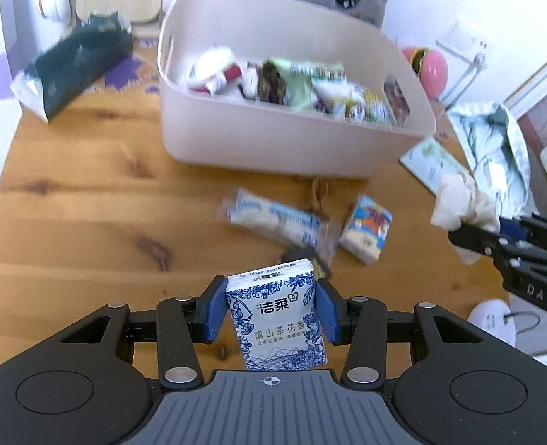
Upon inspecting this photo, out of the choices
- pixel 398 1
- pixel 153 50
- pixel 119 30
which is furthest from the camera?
pixel 398 1

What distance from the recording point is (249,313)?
0.433 ft

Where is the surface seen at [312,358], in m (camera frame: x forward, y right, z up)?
(0.143, 0.019, -0.068)

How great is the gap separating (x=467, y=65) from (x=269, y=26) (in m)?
0.54

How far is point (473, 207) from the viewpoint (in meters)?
0.19

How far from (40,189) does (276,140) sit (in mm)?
251

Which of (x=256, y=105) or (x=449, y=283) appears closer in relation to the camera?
(x=256, y=105)

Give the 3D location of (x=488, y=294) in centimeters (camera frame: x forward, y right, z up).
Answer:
(40.5, 34.8, -11.9)

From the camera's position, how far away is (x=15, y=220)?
0.24 m

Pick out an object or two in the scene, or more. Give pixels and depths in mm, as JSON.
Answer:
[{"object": "wrapped snack bar", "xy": [273, 220], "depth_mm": 304}, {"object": "wooden table", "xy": [87, 197], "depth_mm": 273}, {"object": "blue-and-white tissue pack", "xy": [276, 313], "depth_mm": 134}, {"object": "small packet", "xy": [365, 230], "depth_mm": 334}]

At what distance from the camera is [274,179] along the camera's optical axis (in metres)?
0.35

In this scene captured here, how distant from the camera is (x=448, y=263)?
39.5 centimetres

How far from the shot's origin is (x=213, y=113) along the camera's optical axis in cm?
23.4

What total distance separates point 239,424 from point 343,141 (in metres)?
0.27

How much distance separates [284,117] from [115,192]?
7.21 inches

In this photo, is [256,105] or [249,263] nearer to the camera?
[256,105]

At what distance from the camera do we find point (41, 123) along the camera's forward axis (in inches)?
11.03

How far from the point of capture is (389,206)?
1.292 feet
